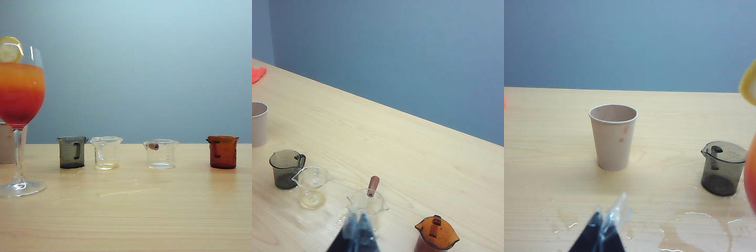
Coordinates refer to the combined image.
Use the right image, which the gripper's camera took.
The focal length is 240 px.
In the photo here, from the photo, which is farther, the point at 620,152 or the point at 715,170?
the point at 620,152

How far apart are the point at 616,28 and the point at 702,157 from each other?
469 millimetres

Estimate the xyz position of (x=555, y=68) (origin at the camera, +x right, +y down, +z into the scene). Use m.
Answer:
(-0.236, -0.183, 0.754)

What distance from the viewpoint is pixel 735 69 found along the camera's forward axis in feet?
2.515

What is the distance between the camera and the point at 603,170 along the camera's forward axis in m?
0.390

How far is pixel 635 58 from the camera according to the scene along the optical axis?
2.450 feet

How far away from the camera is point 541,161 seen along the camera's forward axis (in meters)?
0.408

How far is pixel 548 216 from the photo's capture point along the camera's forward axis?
0.989 ft

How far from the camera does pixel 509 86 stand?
776 millimetres

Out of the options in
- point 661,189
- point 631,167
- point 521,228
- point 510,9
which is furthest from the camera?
point 510,9

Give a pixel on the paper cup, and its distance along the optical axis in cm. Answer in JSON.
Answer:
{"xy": [613, 136], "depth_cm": 35.5}

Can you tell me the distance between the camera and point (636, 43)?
72.6cm

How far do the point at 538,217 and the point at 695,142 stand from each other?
0.324 meters

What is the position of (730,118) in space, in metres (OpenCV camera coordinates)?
(0.250, -0.018, 0.604)

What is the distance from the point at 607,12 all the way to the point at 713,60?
1.156 feet

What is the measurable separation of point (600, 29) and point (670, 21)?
0.206 meters

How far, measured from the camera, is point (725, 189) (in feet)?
1.126

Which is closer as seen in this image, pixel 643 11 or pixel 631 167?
pixel 631 167
